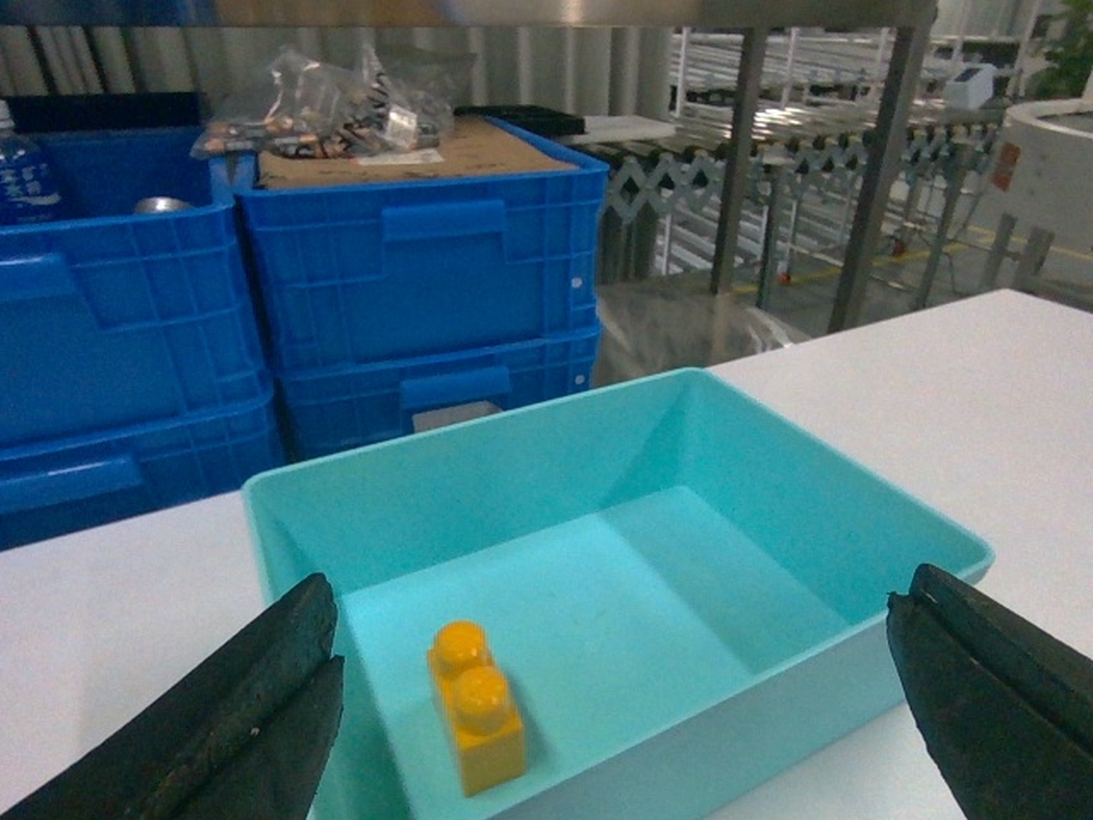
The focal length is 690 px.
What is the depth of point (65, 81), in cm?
156.3
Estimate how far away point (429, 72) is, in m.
0.819
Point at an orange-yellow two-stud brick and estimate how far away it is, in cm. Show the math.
Pixel: (475, 726)
Edges: (457, 622), (500, 782)
Apparent size = √((500 − 457)² + (782 − 622)²) = 166 px
Real size ≈ 7.5 cm
Depth = focal length × real size / apparent size = 690 × 7.5 / 166 = 31.2 cm
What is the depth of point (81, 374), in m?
0.492
